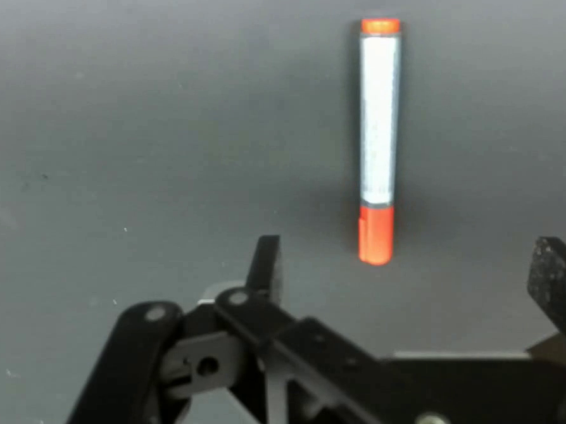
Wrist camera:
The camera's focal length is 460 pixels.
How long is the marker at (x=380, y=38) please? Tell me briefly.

About 128 mm.

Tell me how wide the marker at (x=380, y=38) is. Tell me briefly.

Close to 17 mm.

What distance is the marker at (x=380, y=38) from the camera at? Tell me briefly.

About 206 mm from the camera.

